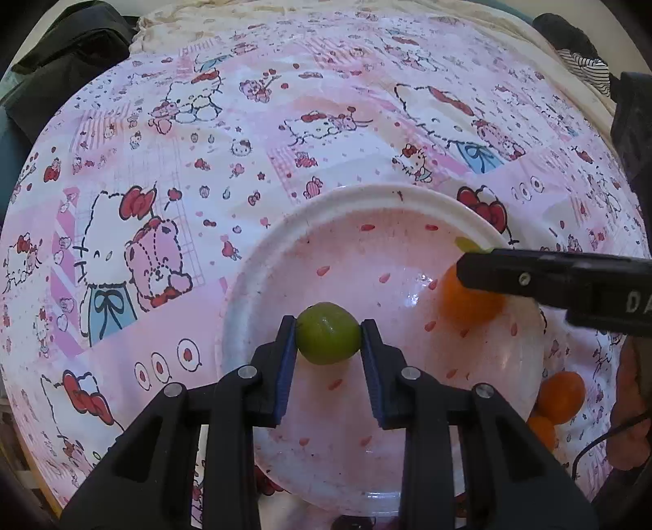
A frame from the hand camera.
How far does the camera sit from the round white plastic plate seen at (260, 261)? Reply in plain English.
13.2 centimeters.

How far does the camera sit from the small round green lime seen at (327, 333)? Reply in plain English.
10.4 centimeters.

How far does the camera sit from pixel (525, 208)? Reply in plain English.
16.6 centimeters.

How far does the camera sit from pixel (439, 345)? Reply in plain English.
14.0 centimeters.

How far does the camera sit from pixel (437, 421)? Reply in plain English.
5.2 centimeters.

